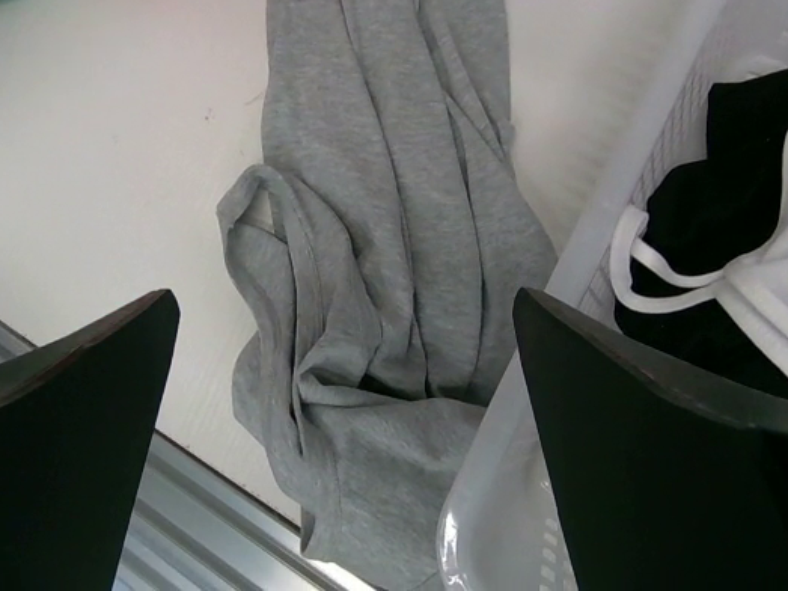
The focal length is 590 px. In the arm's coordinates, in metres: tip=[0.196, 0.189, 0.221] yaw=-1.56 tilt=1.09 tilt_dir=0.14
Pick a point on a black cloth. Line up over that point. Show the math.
Black cloth: at (713, 210)
Spot straight below the gripper: (433, 331)
Gap right in the image ≈ 0.140 m
Gap up in the image ≈ 0.054 m
Image right, in the arm's axes = (cos(yaw), sin(yaw)) = (cos(-1.56), sin(-1.56)) = (0.011, -1.000)
Image up, in the arm's axes = (-sin(yaw), cos(yaw)) = (1.000, 0.011)
Move = gap right × image right + gap up × image up = 0.140 × (0.011, -1.000) + 0.054 × (1.000, 0.011) = (0.056, -0.139) m
Goal = tip + move = (0.196, 0.189) + (0.056, -0.139) = (0.252, 0.050) m
Distance to move = √(0.056² + (-0.139)²) = 0.150 m
Already lined up (within 0.02 m)? 0.150 ≥ 0.02, so no
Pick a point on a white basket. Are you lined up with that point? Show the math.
White basket: at (757, 18)
Spot straight below the gripper: (433, 331)
Gap right in the image ≈ 0.176 m
Gap up in the image ≈ 0.156 m
Image right, in the arm's axes = (cos(yaw), sin(yaw)) = (cos(-1.56), sin(-1.56)) = (0.011, -1.000)
Image up, in the arm's axes = (-sin(yaw), cos(yaw)) = (1.000, 0.011)
Move = gap right × image right + gap up × image up = 0.176 × (0.011, -1.000) + 0.156 × (1.000, 0.011) = (0.158, -0.174) m
Goal = tip + move = (0.196, 0.189) + (0.158, -0.174) = (0.354, 0.015) m
Distance to move = √(0.158² + (-0.174)²) = 0.235 m
Lined up (within 0.02 m)? 0.235 ≥ 0.02, so no
